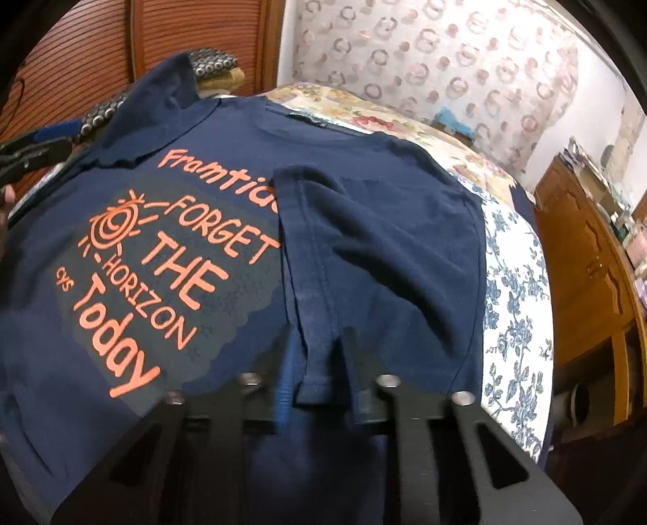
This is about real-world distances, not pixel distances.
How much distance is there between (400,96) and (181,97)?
74.88 inches

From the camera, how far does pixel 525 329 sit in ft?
0.492

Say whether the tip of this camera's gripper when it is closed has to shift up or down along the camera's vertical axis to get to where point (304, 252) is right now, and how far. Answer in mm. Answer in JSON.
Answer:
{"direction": "up", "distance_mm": 47}

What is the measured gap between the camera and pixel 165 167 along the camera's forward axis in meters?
0.202

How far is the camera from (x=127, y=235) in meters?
0.150

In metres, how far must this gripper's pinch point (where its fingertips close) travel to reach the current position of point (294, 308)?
0.022

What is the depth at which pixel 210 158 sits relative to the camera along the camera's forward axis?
0.216m

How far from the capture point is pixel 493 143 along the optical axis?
139.4 cm

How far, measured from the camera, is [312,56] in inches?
61.55

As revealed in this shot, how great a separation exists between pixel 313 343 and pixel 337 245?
68mm

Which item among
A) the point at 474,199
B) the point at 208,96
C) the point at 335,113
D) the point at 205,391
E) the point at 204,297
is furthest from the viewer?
the point at 335,113

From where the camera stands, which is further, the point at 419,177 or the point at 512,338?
the point at 419,177

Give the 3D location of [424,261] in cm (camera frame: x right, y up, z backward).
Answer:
(7.3, 0.5, -15.8)

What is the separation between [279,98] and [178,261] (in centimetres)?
117.5

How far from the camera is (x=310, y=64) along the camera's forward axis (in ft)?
5.343

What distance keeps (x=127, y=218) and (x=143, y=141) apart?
14.0cm

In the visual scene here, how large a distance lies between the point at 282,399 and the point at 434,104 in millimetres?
2117

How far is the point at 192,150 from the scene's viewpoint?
0.223m

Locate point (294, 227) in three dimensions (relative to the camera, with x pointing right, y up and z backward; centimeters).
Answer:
(-1.5, 2.8, -17.3)

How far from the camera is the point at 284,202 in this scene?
0.605 ft

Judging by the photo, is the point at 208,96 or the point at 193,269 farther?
the point at 208,96

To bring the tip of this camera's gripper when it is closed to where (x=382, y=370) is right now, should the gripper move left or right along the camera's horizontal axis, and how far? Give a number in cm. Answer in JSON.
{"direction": "right", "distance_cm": 2.4}

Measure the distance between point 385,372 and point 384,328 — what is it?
0.177 feet

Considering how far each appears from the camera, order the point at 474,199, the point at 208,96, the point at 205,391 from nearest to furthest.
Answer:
the point at 205,391, the point at 474,199, the point at 208,96

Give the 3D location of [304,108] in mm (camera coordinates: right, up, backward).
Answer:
(-54, 754, -998)

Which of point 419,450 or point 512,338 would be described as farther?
point 512,338

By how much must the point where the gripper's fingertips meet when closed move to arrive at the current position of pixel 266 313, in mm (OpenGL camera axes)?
(-29, 12, -5)
